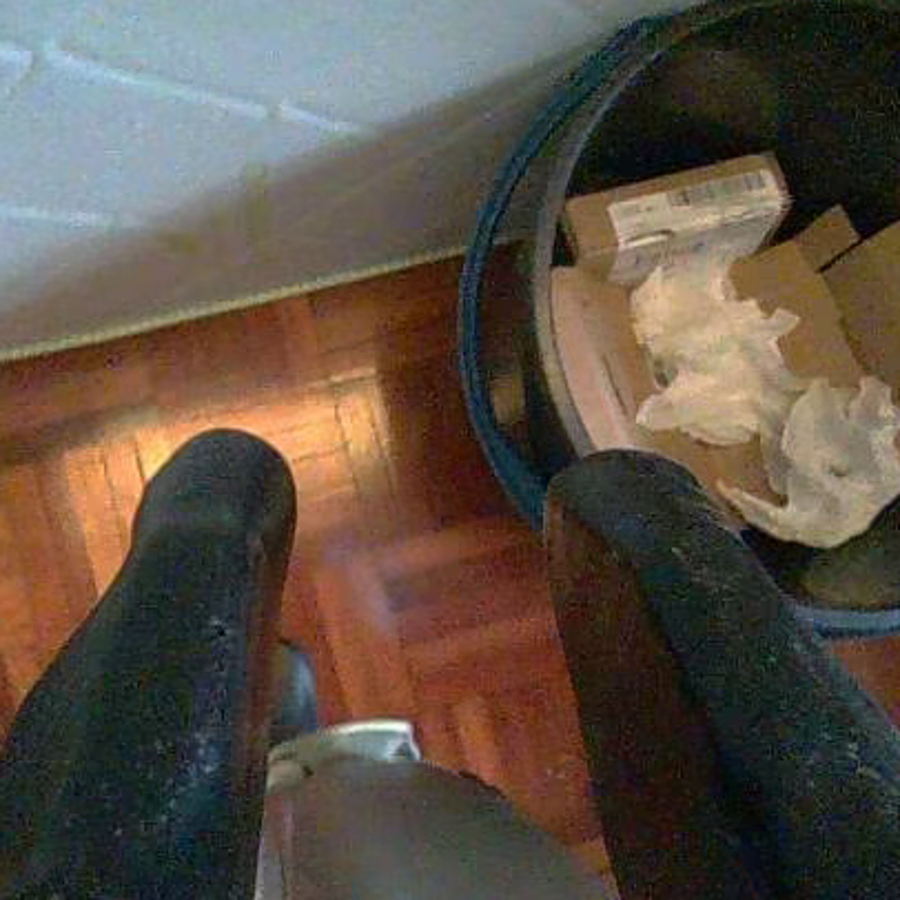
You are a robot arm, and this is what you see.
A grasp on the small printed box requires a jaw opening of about 4.5 centimetres.
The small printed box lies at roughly 50.1 centimetres from the camera.
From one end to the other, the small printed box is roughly 12.2 centimetres.
